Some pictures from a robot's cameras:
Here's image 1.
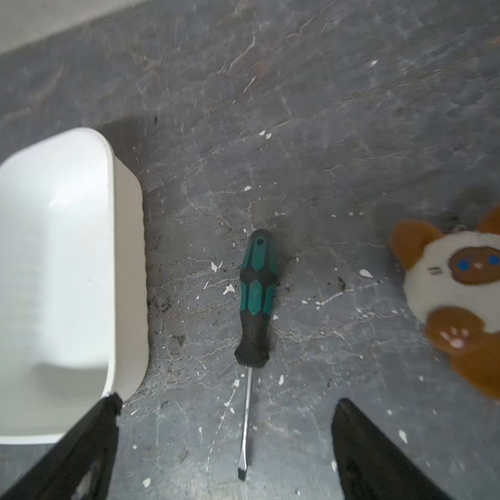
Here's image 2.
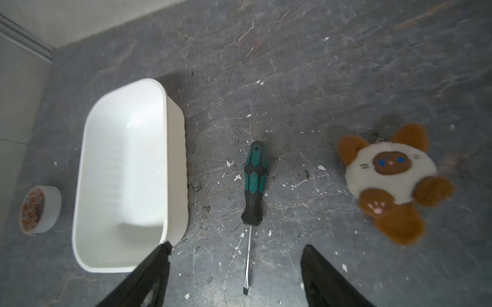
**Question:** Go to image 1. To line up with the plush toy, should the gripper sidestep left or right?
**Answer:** right

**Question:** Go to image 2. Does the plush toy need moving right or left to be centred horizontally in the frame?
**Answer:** left

